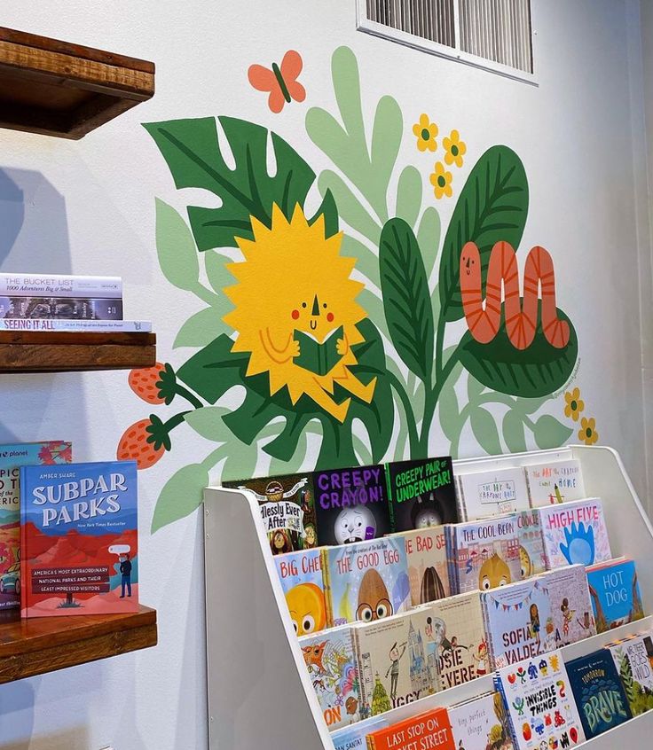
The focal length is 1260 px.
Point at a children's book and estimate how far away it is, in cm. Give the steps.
Pixel: (79, 539)
Endpoints: (75, 613), (82, 464)
Span in the image = sqrt((82 - 75)^2 + (613 - 464)^2) = 149 px
Real span ≈ 21.0 cm
Distance from the camera = focal length * real span / span in the image = 1260 * 21.0 / 149 = 177.6 cm
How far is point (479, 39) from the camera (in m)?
2.564
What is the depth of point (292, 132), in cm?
220.2
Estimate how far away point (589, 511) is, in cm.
255.1
